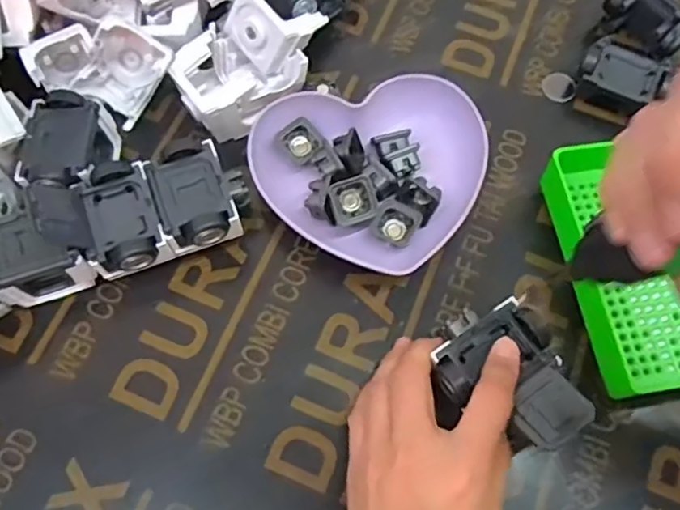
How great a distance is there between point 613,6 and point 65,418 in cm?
44.6

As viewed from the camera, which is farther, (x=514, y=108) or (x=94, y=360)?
(x=514, y=108)

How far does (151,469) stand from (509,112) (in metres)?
0.32

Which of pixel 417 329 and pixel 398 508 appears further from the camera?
pixel 417 329

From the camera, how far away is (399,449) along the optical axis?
28.6cm

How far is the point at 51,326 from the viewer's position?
36.2 centimetres

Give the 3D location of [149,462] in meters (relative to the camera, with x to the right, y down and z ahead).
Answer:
(-0.104, 0.113, 0.333)

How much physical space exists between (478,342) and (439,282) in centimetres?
6.3

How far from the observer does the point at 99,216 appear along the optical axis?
34.7 centimetres

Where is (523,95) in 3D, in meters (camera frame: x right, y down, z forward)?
(0.129, -0.113, 0.429)

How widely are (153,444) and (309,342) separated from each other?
0.10m

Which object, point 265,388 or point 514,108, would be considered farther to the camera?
point 514,108

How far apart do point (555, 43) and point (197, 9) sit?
25.7 cm

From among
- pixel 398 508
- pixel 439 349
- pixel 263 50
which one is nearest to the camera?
pixel 398 508

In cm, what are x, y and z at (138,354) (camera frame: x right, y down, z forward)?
(-11.7, 5.8, 35.6)

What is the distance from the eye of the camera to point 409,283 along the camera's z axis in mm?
376

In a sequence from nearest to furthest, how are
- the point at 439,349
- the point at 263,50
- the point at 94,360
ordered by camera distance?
the point at 439,349
the point at 94,360
the point at 263,50

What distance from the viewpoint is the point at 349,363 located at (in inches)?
13.92

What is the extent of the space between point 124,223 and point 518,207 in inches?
9.53

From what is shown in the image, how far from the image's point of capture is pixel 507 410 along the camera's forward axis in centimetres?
29.1

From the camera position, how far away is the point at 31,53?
1.220ft

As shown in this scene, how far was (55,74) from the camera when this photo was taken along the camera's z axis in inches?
15.87

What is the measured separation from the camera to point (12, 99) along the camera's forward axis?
38.2 centimetres
